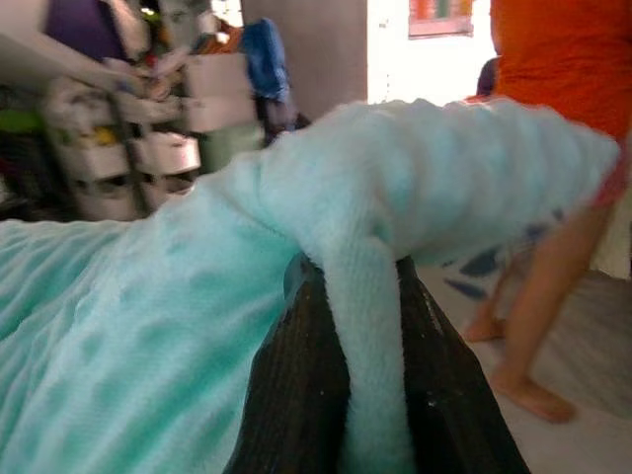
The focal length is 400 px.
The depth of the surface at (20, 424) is 4.1 inches.
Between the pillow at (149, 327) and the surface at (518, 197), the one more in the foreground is the pillow at (149, 327).
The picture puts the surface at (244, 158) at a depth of 4.9 inches.
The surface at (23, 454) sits 4.0 inches from the camera.
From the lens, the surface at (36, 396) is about 4.1 inches away.
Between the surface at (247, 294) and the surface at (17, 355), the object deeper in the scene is the surface at (17, 355).
